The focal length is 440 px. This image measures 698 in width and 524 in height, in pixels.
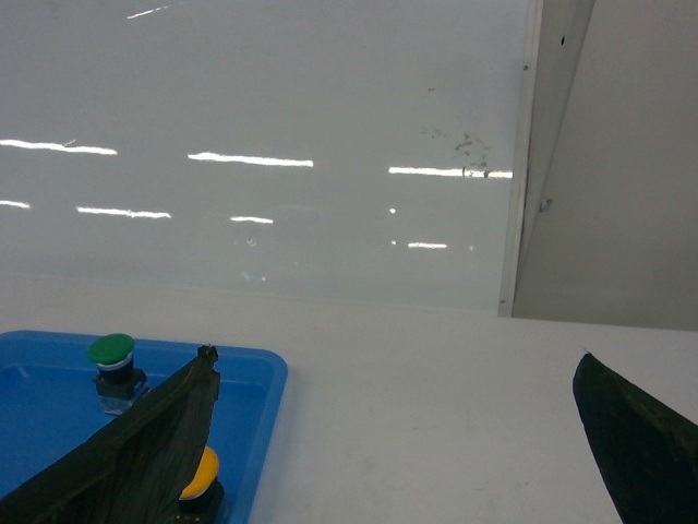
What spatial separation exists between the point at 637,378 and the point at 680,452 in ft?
1.72

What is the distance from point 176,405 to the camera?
0.265ft

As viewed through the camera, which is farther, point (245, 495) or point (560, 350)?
point (560, 350)

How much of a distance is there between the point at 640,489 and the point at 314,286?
55.7 cm

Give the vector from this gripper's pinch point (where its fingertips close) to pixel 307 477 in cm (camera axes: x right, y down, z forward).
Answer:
(-5.2, 15.1, 28.0)

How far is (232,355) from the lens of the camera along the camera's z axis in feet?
1.51

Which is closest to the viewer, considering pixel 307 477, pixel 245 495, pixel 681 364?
pixel 245 495

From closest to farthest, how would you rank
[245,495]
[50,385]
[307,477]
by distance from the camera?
1. [245,495]
2. [307,477]
3. [50,385]

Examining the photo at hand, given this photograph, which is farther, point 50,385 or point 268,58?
point 268,58

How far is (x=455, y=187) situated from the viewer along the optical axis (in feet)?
1.97

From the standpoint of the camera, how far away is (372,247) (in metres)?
0.61

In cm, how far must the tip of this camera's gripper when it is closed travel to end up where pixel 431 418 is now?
37.2

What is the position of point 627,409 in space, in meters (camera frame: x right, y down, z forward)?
(0.051, 0.025, 0.083)

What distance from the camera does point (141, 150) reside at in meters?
0.60

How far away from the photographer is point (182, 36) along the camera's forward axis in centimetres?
57.2

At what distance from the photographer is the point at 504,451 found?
418mm

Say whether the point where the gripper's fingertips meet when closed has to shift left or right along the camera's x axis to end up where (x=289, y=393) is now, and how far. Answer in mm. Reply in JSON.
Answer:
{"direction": "left", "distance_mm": 79}

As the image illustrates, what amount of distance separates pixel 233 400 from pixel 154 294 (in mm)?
247

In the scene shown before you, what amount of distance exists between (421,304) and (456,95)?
11.24 inches

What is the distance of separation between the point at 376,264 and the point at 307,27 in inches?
12.74

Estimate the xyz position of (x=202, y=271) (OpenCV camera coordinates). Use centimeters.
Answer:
(-22.0, -0.6, 63.0)

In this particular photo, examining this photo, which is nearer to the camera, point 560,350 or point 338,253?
point 560,350

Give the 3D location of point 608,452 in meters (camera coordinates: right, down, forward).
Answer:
(0.051, 0.036, 0.090)

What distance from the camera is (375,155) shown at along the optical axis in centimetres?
59.6

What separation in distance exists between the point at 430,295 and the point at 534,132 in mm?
255

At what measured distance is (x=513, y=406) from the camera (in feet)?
1.53

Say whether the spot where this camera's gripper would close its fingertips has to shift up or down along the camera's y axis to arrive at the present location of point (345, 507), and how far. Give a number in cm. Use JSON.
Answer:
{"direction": "down", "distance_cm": 16.7}
